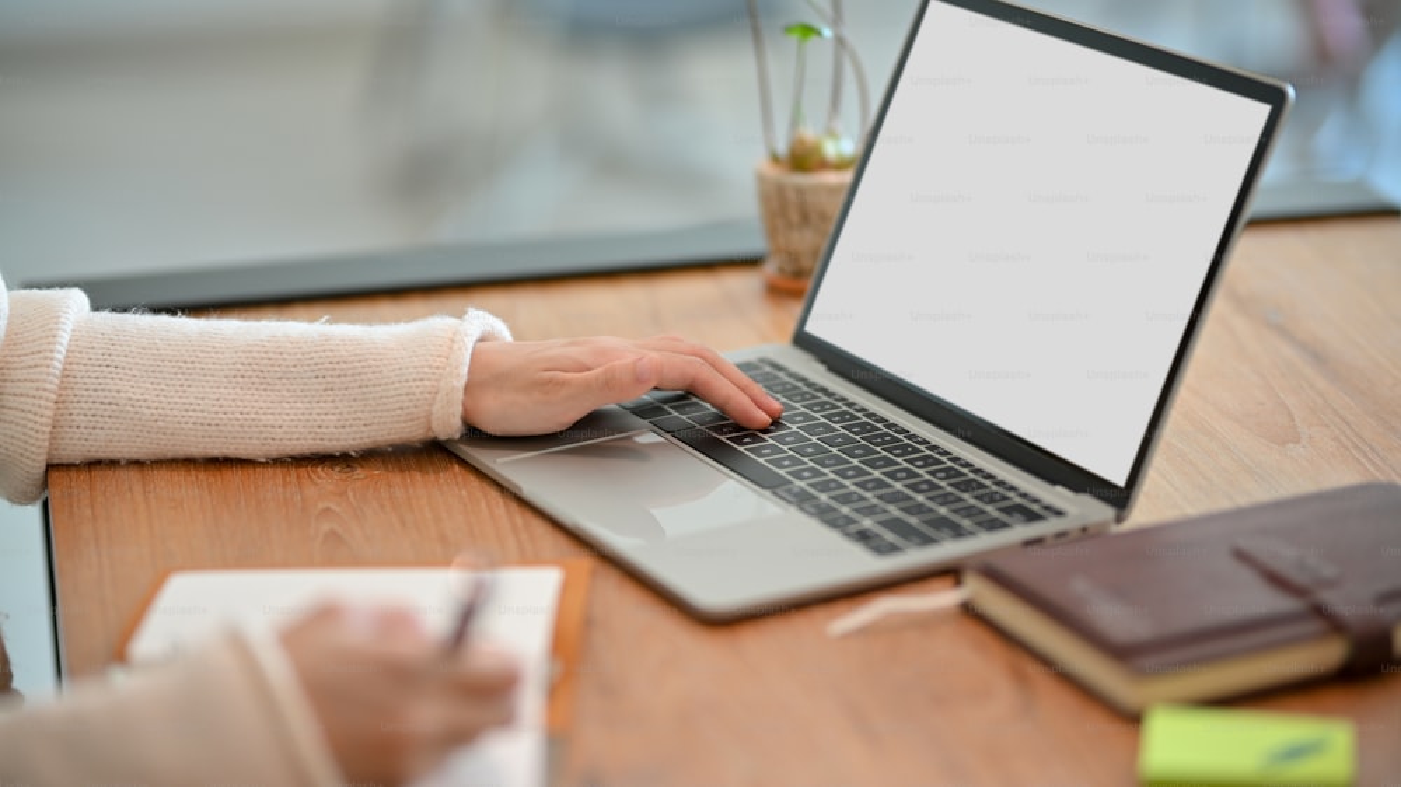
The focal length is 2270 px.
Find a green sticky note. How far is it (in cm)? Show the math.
Position in the image: (1244, 747)
Opposite edges: (1141, 744), (1356, 749)
Size in pixels = √((1356 - 1141)² + (749 - 744)²) = 215 px
Physical size ≈ 8.6 cm
Depth = focal length · physical size / size in pixels = 2270 · 8.6 / 215 = 90.8 cm
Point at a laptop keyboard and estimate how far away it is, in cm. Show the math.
Position in the image: (846, 465)
Opposite edges: (628, 402), (1057, 516)
Size in pixels = √((1057 - 628)² + (516 - 402)²) = 444 px
Physical size ≈ 22.4 cm
Depth = focal length · physical size / size in pixels = 2270 · 22.4 / 444 = 114.5 cm
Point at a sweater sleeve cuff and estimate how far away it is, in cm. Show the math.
Position in the image: (460, 366)
Opposite edges: (437, 437), (485, 312)
Size in pixels = √((485 - 437)² + (437 - 312)²) = 134 px
Physical size ≈ 7.1 cm
Depth = focal length · physical size / size in pixels = 2270 · 7.1 / 134 = 120.3 cm
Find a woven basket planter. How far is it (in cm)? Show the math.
Position in the image: (797, 220)
Opposite edges: (783, 290), (806, 172)
Size in pixels = √((806 - 783)² + (290 - 172)²) = 120 px
Physical size ≈ 7.8 cm
Depth = focal length · physical size / size in pixels = 2270 · 7.8 / 120 = 147.6 cm
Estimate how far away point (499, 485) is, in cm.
116.2
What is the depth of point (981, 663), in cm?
99.2
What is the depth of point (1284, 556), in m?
1.002
